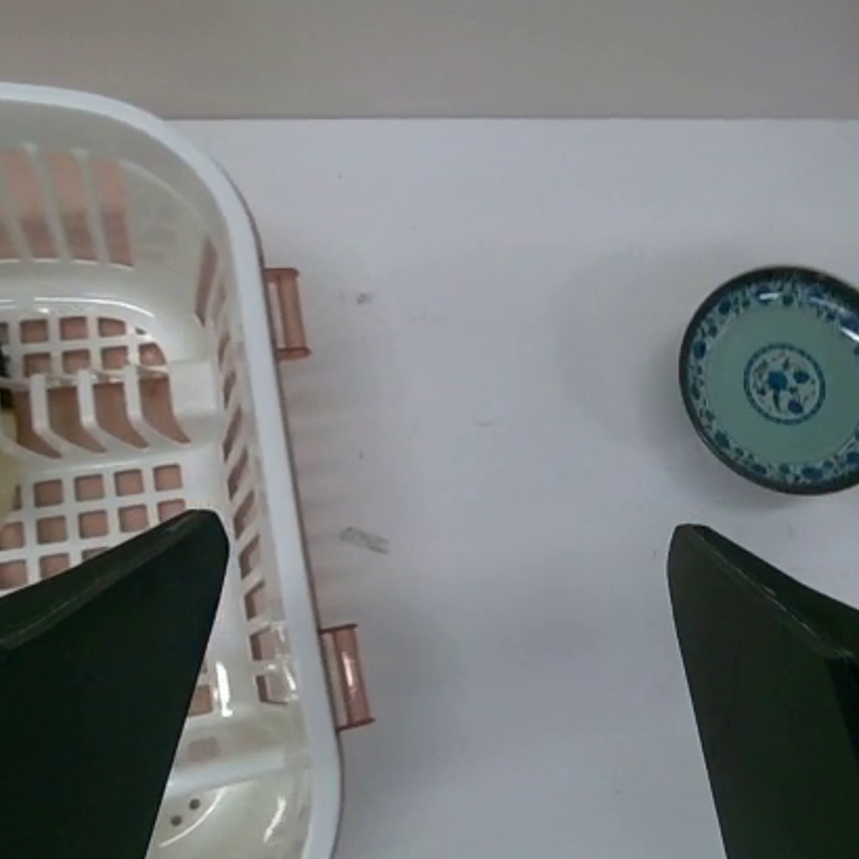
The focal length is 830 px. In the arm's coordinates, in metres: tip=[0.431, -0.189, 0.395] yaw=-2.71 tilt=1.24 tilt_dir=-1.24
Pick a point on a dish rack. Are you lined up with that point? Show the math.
Dish rack: at (147, 327)
Going straight down, the gripper lands at: (311, 642)
Offset right in the picture ≈ -0.101 m
Offset up in the picture ≈ 0.201 m
Picture right, in the arm's axes = (cos(yaw), sin(yaw)) = (cos(-2.71), sin(-2.71)) = (-0.908, -0.418)
Picture up, in the arm's axes = (-sin(yaw), cos(yaw)) = (0.418, -0.908)
Move = offset right * picture right + offset up * picture up = -0.101 * (-0.908, -0.418) + 0.201 * (0.418, -0.908) = (0.176, -0.140) m
New position = tip + move = (0.431, -0.189) + (0.176, -0.140) = (0.607, -0.329) m
Length of the move = sqrt(0.176^2 + (-0.140)^2) = 0.225 m
Lined up (within 0.02 m)? 0.225 >= 0.02, so no
